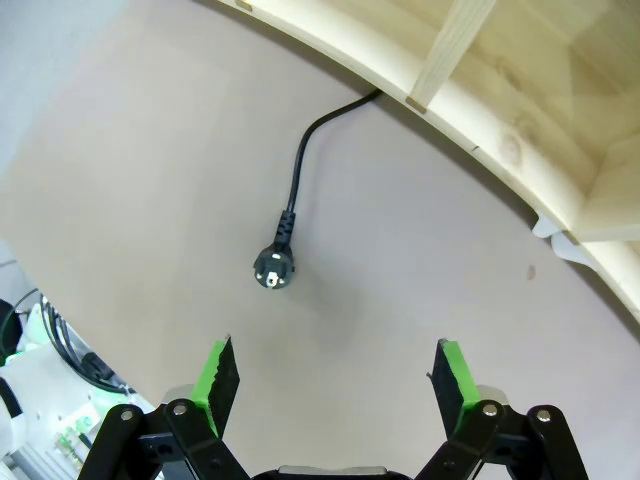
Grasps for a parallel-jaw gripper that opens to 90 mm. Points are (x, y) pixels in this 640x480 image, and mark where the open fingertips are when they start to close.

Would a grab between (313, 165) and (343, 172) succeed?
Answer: No

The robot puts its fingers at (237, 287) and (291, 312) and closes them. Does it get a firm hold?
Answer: No

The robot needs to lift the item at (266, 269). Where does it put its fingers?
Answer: [[282, 181], [311, 191]]

